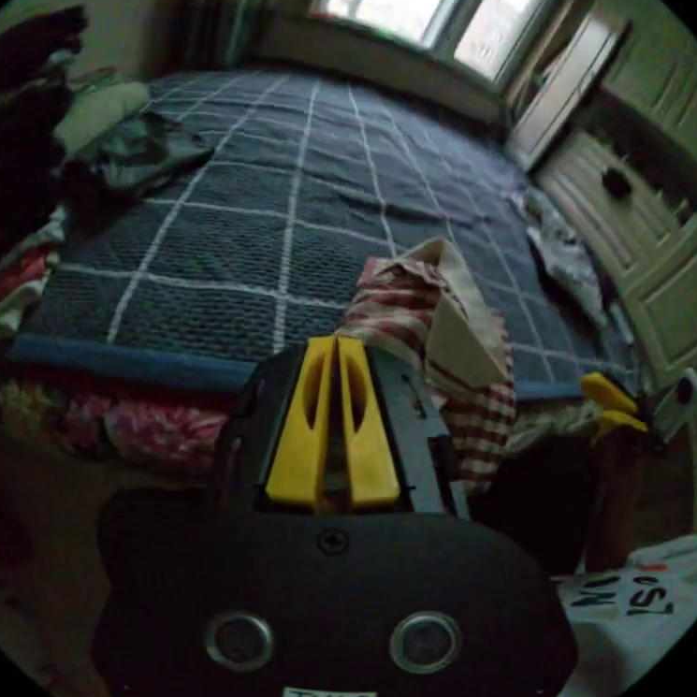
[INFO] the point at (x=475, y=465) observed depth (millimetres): 368
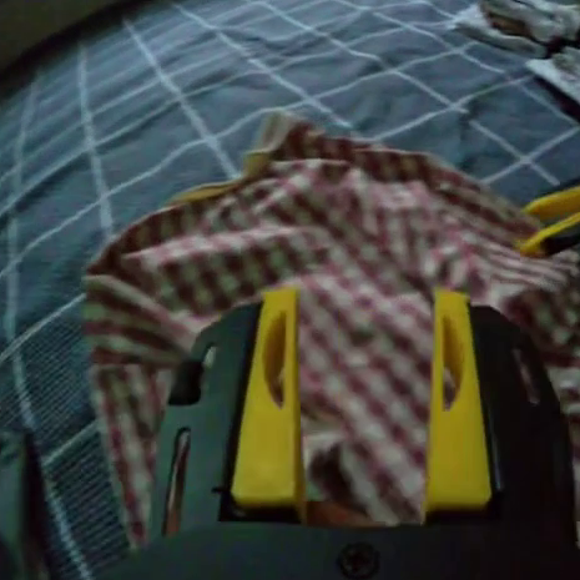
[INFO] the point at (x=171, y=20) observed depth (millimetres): 1060
